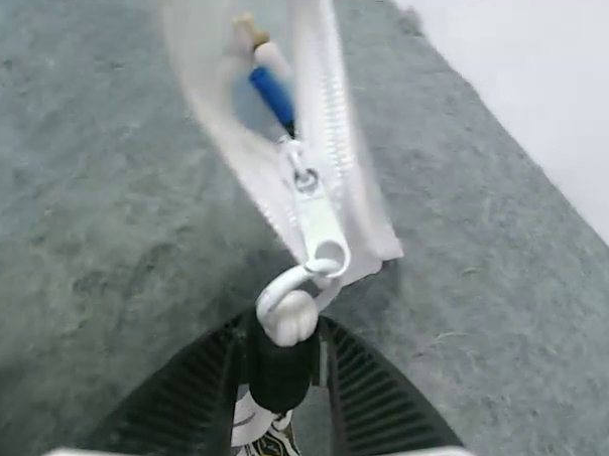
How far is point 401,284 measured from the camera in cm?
26.7

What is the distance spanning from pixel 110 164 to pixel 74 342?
95mm

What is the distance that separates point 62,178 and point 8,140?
0.033 metres

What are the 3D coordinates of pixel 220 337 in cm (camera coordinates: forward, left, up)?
(11.5, 2.1, -2.8)

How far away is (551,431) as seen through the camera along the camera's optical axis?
255 millimetres

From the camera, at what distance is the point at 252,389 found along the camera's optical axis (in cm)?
12.3

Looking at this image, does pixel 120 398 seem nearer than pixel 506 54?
Yes

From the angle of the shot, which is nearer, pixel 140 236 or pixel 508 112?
pixel 140 236

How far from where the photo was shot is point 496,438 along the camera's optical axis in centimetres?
24.1

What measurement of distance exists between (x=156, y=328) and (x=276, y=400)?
4.25 inches

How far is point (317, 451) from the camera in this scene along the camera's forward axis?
207 mm

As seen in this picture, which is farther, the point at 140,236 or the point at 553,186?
the point at 553,186

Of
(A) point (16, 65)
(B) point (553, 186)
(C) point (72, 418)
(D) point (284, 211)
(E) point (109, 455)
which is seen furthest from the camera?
(B) point (553, 186)

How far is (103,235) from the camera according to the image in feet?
0.733

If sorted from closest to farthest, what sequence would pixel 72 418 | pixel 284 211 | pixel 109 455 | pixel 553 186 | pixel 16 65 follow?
pixel 109 455
pixel 284 211
pixel 72 418
pixel 16 65
pixel 553 186

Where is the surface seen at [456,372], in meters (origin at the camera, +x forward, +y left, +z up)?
(0.251, -0.084, -0.081)

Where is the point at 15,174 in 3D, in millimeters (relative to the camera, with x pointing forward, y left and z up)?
(223, 140, 26)

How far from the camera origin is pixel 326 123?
0.435 feet

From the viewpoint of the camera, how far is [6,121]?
234 millimetres

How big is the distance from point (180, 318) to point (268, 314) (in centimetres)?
11.0

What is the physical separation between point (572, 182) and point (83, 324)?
374 millimetres

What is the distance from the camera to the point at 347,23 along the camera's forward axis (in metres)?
0.377

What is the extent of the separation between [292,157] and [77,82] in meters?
0.189
